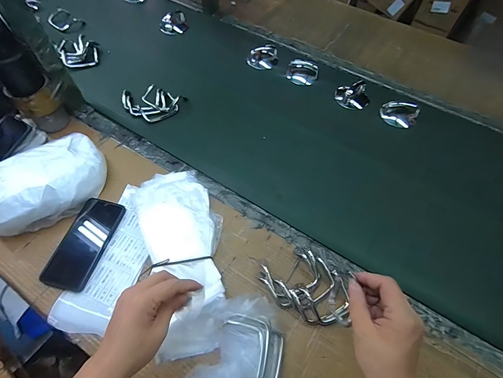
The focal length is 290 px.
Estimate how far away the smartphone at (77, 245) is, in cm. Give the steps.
Opposite edges: (105, 200), (57, 288)
True size parallel to the image plane: about 18.1 cm
Size in the image = sqrt((105 - 57)^2 + (288 - 200)^2) = 100 px
Distance = focal length * true size / size in the image = 290 * 18.1 / 100 = 52.5 cm
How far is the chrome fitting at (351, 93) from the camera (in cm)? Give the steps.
Opposite edges: (333, 98), (368, 98)
True size parallel to the image plane: about 9.1 cm
Size in the image = 368 - 333 = 35 px
Distance = focal length * true size / size in the image = 290 * 9.1 / 35 = 75.4 cm
